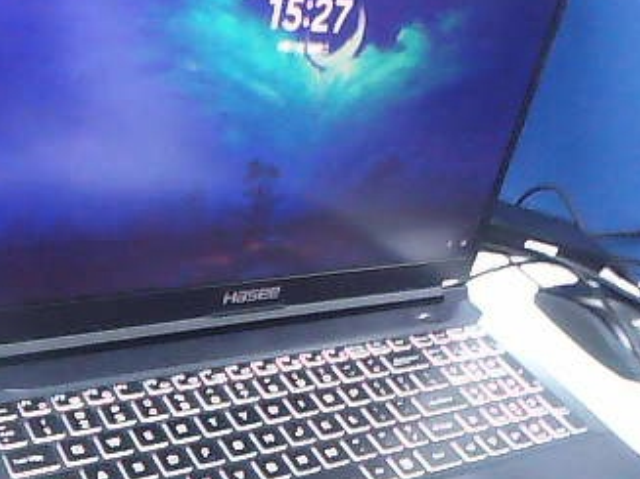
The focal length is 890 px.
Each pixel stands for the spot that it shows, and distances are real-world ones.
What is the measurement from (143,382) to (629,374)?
0.35m

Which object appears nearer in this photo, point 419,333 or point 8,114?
point 8,114

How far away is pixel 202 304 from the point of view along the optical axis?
49.7cm

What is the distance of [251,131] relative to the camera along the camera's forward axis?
0.46 metres

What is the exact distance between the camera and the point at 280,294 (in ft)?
1.73

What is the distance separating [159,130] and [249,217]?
80 millimetres

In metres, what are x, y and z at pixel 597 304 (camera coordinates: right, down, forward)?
(0.201, 0.048, 0.659)

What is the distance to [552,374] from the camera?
60.4 cm

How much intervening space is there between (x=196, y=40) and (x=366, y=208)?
16.1 centimetres

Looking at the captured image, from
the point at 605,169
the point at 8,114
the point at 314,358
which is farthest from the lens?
the point at 605,169

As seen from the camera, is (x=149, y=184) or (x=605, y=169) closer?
(x=149, y=184)

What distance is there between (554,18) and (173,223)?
0.849 ft

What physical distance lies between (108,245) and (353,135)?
5.90 inches

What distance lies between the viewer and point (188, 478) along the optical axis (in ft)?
1.32

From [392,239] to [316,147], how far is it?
0.10 m

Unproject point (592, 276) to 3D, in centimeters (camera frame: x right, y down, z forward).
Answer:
(20.5, 2.9, 68.8)

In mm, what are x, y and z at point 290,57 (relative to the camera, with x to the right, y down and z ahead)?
(-15, -90, 454)

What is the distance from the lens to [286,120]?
0.47 meters

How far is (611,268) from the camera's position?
78.8cm

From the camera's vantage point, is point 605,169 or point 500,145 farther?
point 605,169

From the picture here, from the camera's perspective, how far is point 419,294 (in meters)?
0.60

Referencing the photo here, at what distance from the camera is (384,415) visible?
19.00 inches

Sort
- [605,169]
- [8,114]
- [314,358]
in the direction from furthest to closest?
[605,169]
[314,358]
[8,114]
